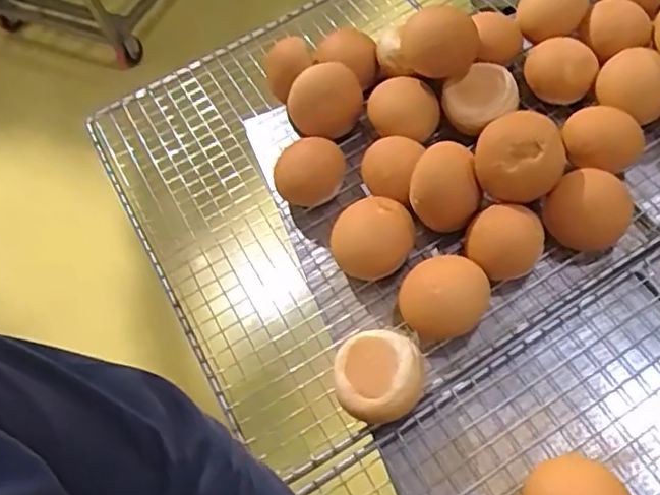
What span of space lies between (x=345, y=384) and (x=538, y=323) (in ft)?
0.615

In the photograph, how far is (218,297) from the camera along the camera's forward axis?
0.681 meters

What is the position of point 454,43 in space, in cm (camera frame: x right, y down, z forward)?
(12.7, -21.0, 67.6)

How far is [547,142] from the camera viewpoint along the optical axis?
23.02 inches

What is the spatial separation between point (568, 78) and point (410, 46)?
0.169 metres

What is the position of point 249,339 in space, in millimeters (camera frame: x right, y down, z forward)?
(-77, 89, 651)

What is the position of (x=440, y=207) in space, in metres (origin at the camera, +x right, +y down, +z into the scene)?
(0.107, -0.038, 0.638)

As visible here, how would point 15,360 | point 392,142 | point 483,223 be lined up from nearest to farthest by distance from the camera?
1. point 15,360
2. point 483,223
3. point 392,142

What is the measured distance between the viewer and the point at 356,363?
561 mm

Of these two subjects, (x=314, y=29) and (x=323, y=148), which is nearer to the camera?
(x=323, y=148)

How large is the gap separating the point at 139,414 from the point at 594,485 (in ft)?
1.108

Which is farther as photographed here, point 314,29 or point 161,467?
point 314,29

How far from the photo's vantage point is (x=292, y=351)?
633mm

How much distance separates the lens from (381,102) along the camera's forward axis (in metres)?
0.736

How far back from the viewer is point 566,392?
22.30 inches

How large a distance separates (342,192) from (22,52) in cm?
199.9

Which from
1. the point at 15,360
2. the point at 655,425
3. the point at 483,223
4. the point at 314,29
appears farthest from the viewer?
the point at 314,29

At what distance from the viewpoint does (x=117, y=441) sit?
335mm

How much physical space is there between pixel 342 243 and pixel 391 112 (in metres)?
0.167

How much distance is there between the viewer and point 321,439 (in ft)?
1.915

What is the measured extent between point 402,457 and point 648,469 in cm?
19.9

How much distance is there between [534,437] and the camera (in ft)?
1.815

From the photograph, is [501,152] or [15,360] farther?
[501,152]
